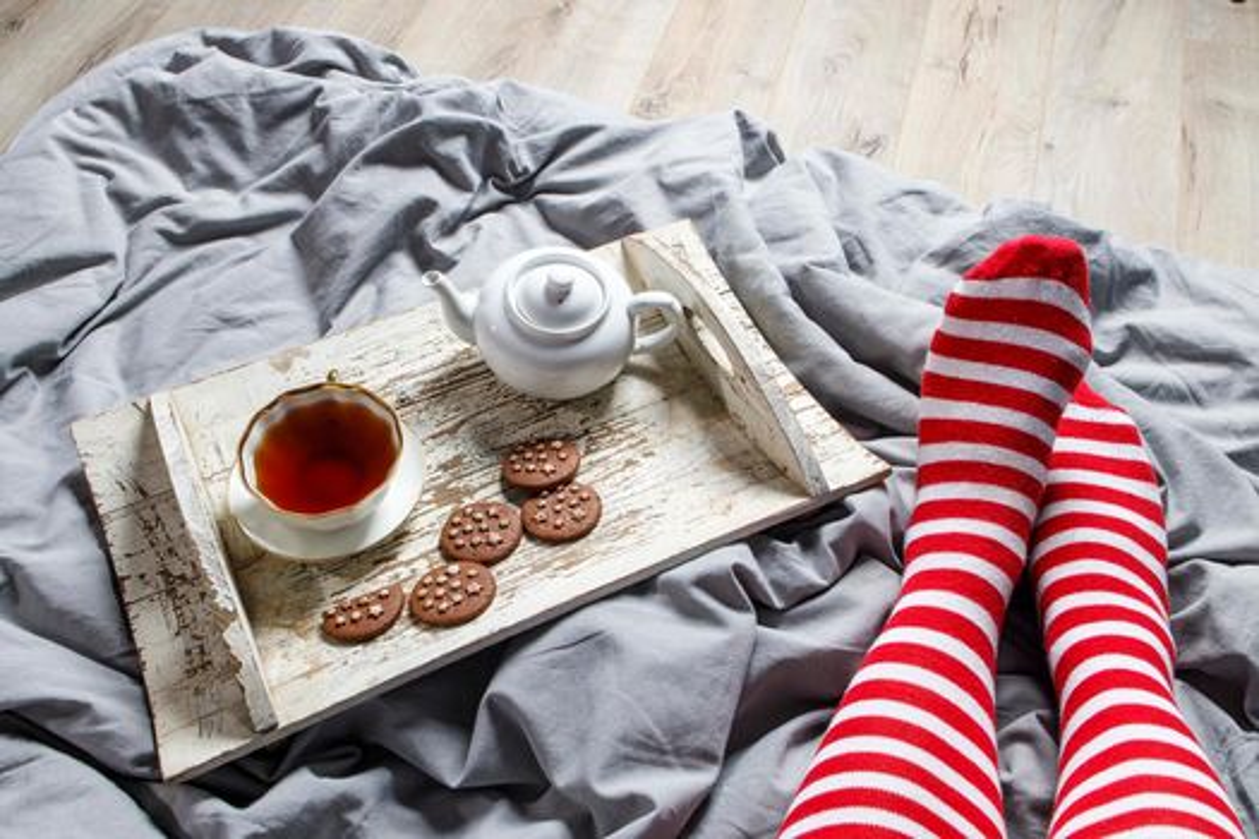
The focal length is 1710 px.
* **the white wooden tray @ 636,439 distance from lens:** 1.29 m.
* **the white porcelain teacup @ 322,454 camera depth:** 1.23 m.
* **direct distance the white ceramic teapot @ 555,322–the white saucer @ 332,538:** 0.22 m.
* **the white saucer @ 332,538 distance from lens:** 1.21 m.
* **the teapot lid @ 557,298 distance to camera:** 1.25 m.
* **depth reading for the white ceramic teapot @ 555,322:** 1.26 m.
